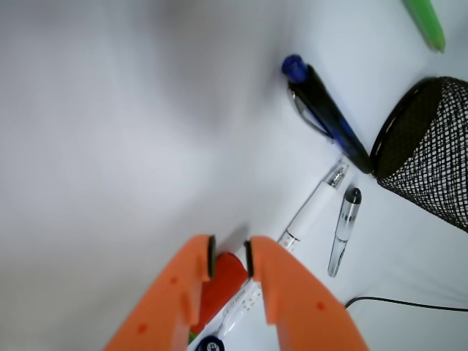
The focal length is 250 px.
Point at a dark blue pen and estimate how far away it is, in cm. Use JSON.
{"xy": [325, 118], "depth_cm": 10.5}
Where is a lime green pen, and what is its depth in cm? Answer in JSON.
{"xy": [428, 22], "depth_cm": 12.5}
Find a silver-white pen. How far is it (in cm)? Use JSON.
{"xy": [344, 230], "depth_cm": 20.4}
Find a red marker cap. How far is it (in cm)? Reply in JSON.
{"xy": [220, 289], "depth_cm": 11.4}
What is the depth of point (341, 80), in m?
0.116
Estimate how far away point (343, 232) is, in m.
0.207
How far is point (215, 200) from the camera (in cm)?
10.4
